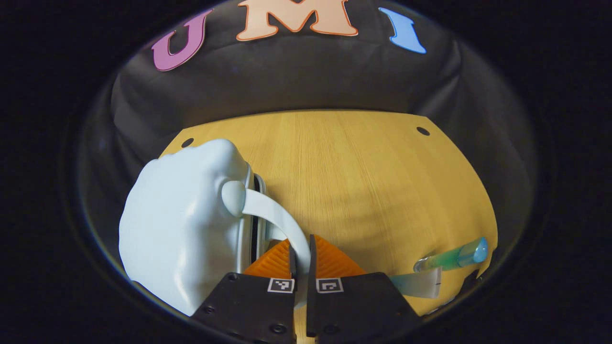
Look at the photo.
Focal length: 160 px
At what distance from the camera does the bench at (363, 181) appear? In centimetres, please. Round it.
28cm
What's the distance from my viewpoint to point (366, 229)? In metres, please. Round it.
0.22m
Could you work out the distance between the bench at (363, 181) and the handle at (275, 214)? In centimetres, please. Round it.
20cm
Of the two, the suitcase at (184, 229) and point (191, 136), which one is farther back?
point (191, 136)
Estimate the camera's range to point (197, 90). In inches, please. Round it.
14in
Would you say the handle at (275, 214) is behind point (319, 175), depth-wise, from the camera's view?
no
